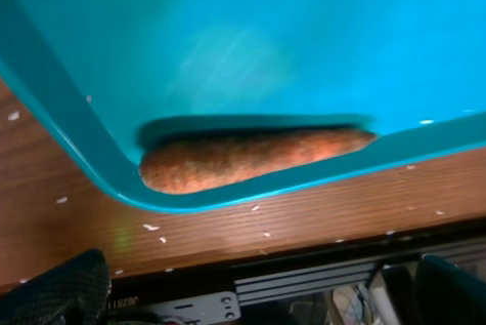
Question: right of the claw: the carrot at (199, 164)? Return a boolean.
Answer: False

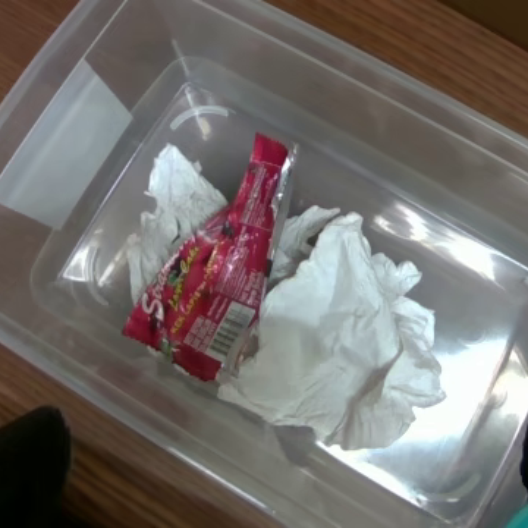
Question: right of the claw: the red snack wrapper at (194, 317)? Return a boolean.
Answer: False

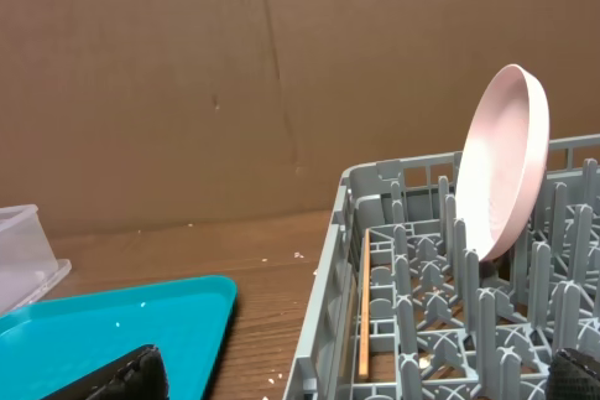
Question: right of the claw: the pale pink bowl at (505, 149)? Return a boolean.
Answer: True

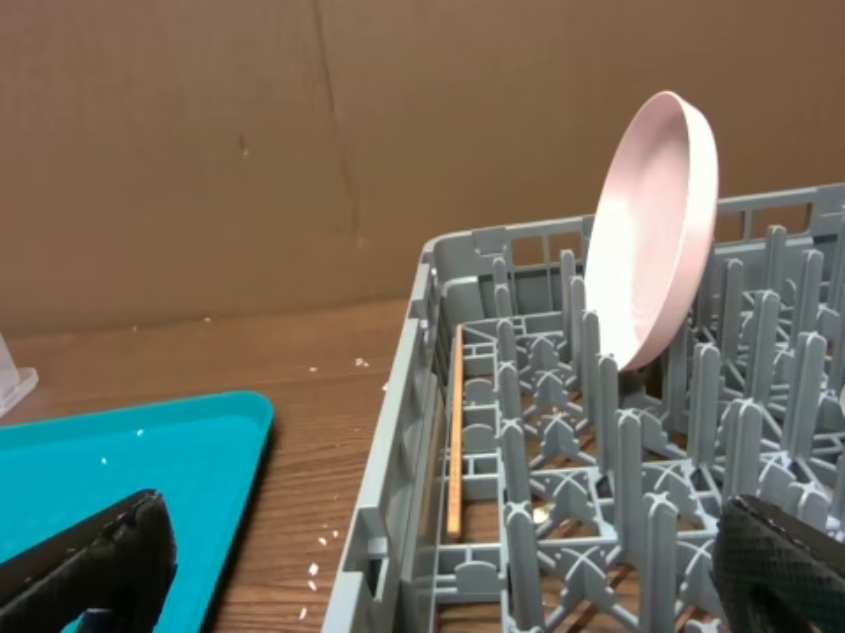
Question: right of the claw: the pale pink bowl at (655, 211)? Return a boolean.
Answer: True

